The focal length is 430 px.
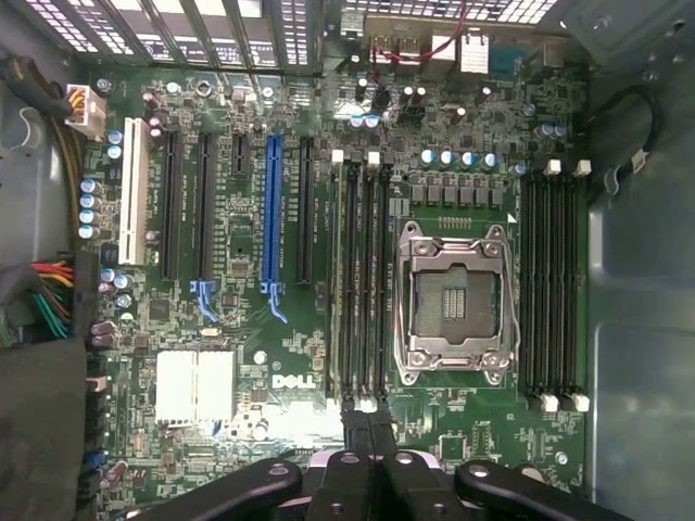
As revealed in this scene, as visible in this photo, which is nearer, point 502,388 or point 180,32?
point 180,32

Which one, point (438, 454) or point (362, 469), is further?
point (438, 454)

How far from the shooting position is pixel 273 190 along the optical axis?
0.27 m

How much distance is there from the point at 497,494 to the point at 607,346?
22.4 centimetres

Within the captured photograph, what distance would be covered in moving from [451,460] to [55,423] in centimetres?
22.5

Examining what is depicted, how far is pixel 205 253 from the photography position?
0.26m

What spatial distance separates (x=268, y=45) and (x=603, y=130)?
0.704 feet

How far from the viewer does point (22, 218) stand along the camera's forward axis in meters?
0.22

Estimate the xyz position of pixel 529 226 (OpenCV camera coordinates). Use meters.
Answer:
(0.119, -0.026, 0.278)

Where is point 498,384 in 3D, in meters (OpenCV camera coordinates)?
(0.099, 0.078, 0.277)

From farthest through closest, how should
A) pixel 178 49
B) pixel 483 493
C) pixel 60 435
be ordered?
1. pixel 178 49
2. pixel 60 435
3. pixel 483 493

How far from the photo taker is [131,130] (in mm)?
250

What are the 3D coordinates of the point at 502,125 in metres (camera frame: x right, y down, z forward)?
(0.103, -0.093, 0.283)

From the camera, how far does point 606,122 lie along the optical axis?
0.27 m

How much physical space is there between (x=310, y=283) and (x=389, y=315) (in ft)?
0.18

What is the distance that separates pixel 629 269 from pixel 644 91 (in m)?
0.10

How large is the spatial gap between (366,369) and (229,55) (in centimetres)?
20.8

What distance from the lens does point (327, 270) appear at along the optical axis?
0.27 meters

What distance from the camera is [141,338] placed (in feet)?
0.85

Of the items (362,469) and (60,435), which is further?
(60,435)

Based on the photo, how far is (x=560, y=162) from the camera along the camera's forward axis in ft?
0.88

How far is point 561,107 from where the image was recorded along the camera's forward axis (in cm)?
28.7

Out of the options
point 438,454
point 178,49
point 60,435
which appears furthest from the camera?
point 438,454
